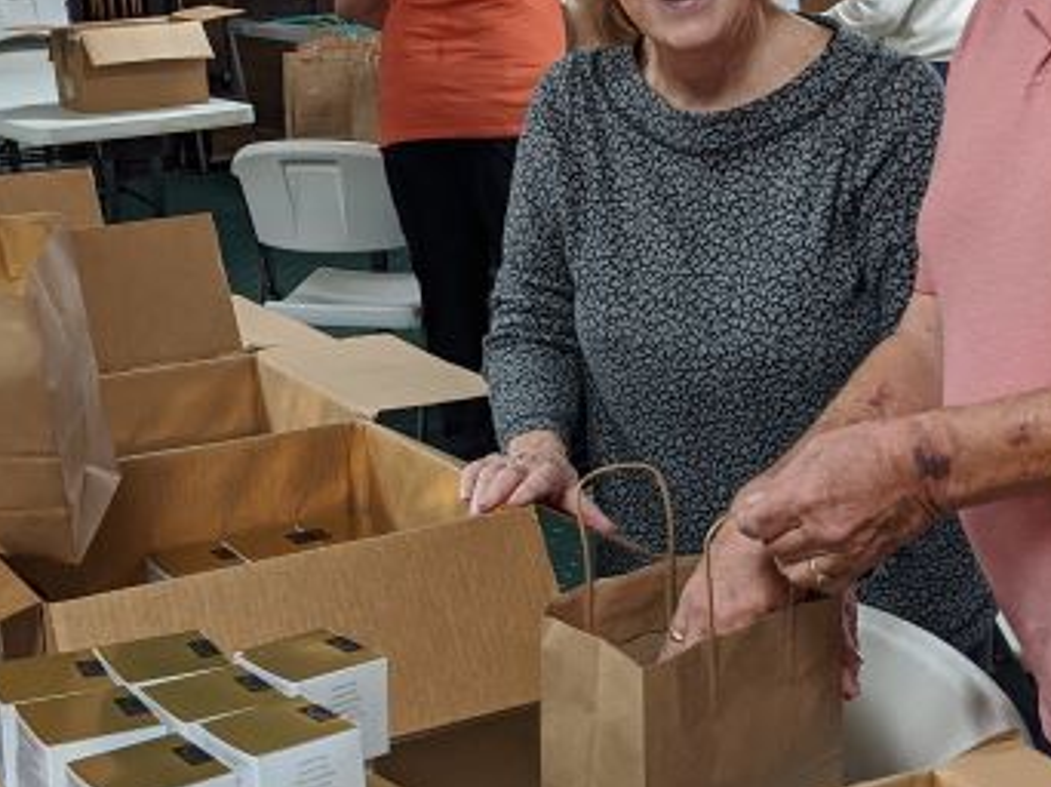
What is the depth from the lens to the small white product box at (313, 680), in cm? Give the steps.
Edges: (248, 648), (387, 752)
Physical size across the view ≈ 11.5 cm
Apparent size = √((387 - 248)² + (752 - 648)²) = 174 px
Focal length ≈ 2040 px
Distance = focal length × physical size / apparent size = 2040 × 11.5 / 174 = 134.8 cm
